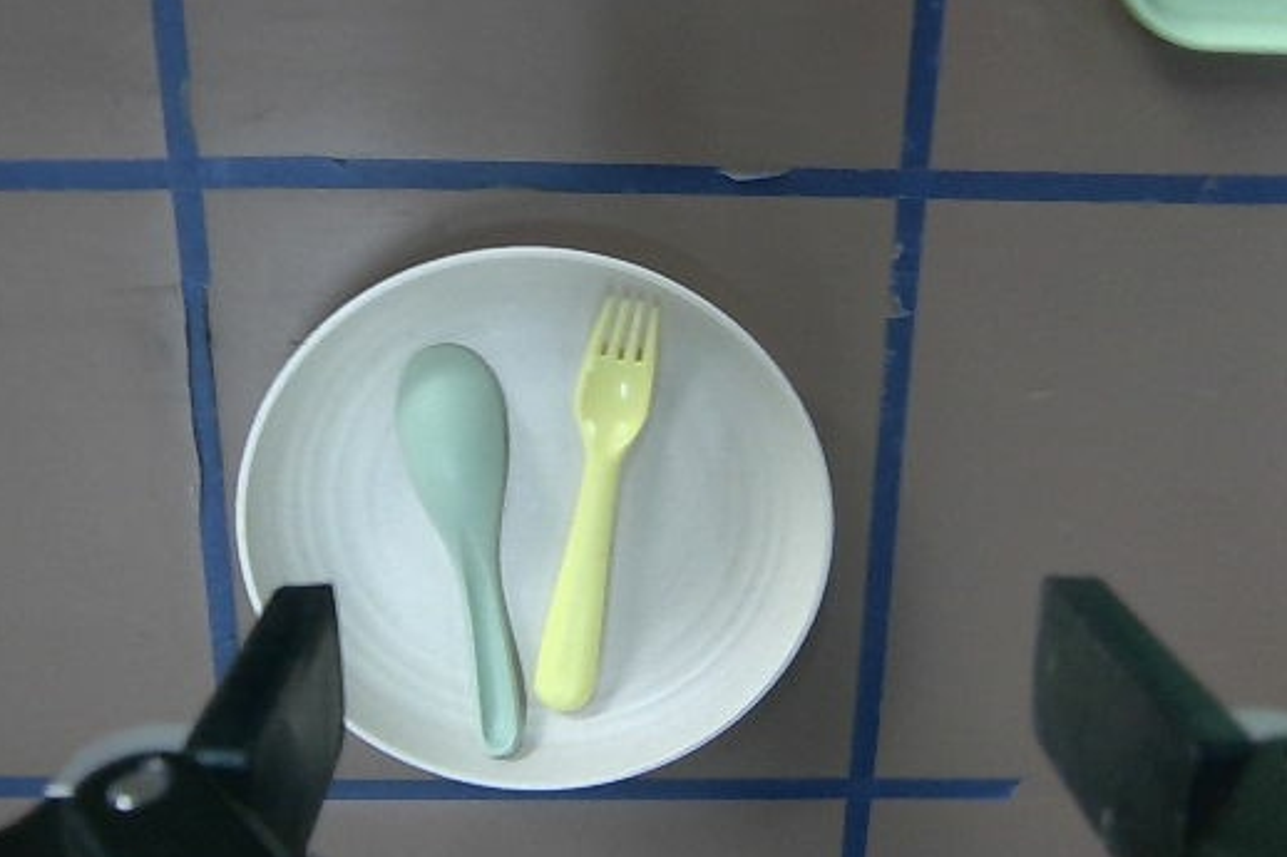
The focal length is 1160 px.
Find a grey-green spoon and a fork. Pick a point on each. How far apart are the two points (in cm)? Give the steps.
Grey-green spoon: pixel (450, 421), depth: about 38.5 cm
Fork: pixel (622, 346), depth: about 39.1 cm
Offset across the image: about 6.2 cm
Depth offset = 39.1 - 38.5 = 0.6 cm
Distance = sqrt(offset across the image^2 + depth offset^2) = sqrt(6.2^2 + 0.6^2) = 6.2 cm
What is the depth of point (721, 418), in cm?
40.7
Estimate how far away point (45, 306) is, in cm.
38.6
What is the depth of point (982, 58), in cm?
37.3
